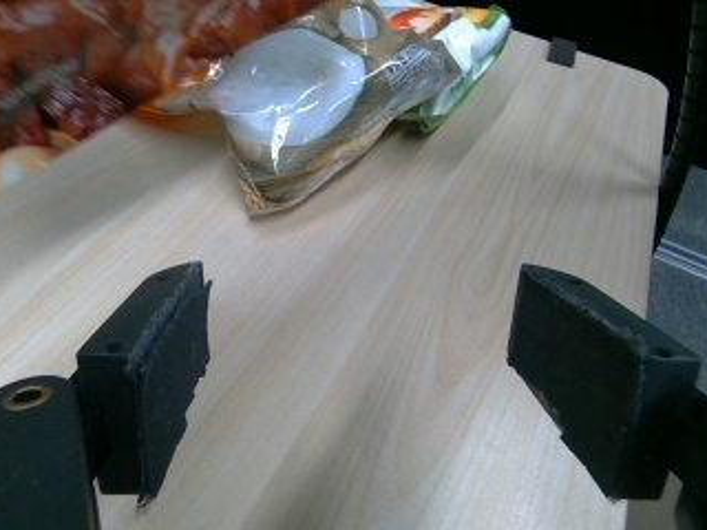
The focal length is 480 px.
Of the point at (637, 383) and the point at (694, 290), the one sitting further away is the point at (694, 290).
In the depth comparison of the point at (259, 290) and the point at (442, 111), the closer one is the point at (259, 290).
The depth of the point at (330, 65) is 24.0 cm.
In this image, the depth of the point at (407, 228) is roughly 23.7 cm.
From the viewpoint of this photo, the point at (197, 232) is 21.4 cm away.
